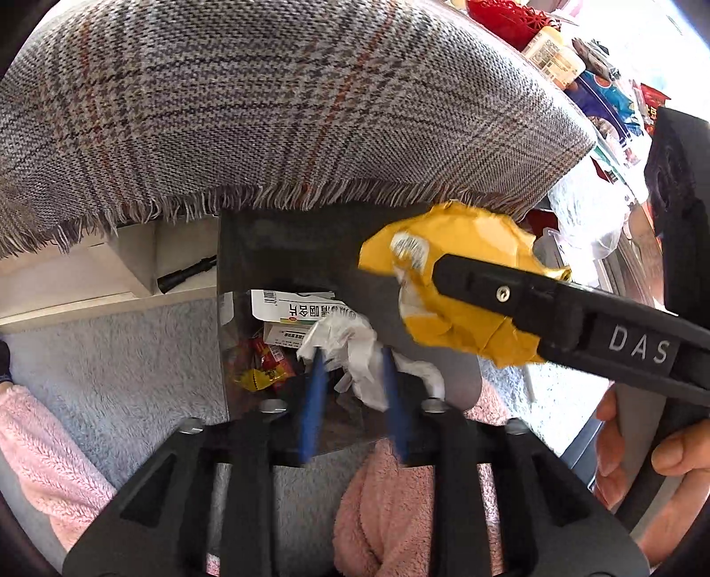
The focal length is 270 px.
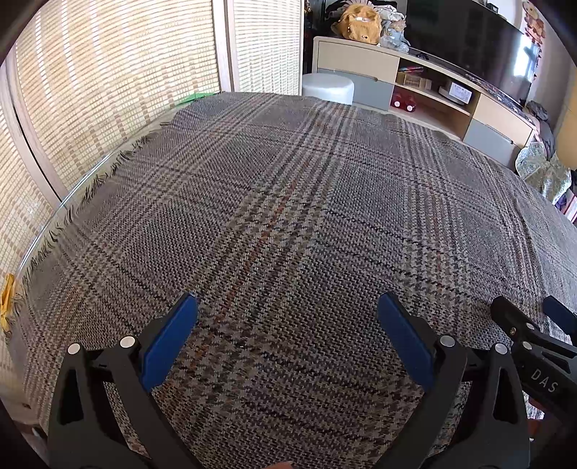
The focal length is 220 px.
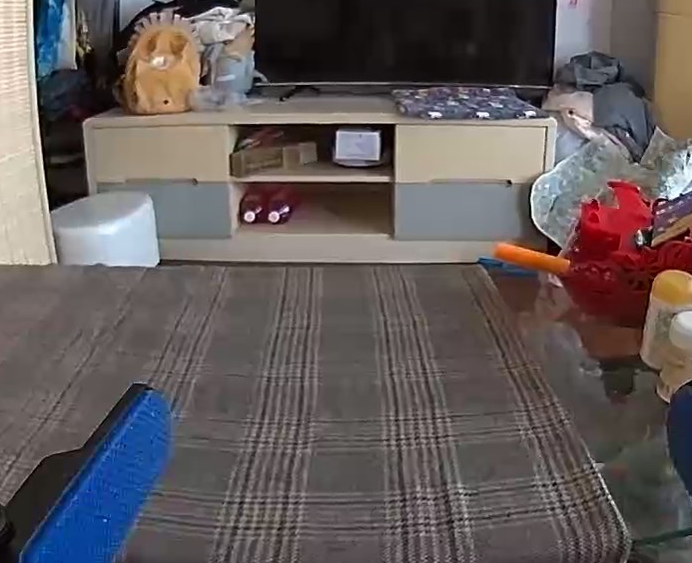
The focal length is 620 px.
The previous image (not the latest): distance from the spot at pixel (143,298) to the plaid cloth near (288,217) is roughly 11 centimetres
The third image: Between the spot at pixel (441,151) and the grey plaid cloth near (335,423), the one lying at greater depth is the spot at pixel (441,151).
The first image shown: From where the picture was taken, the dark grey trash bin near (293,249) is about 18 centimetres away.
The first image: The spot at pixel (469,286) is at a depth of 10 centimetres.
